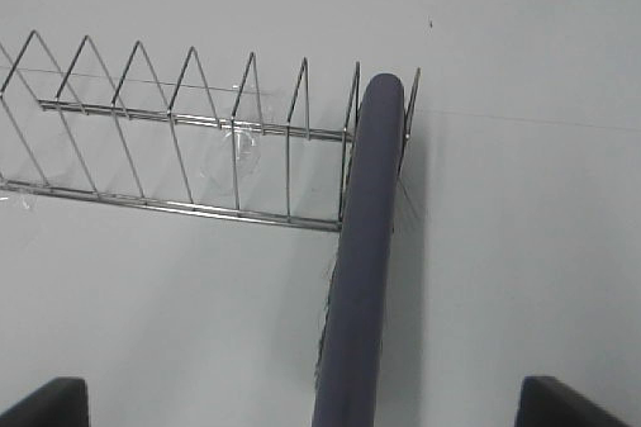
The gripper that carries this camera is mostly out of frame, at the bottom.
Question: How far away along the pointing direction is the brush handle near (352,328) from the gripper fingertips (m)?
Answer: Estimated 0.192 m.

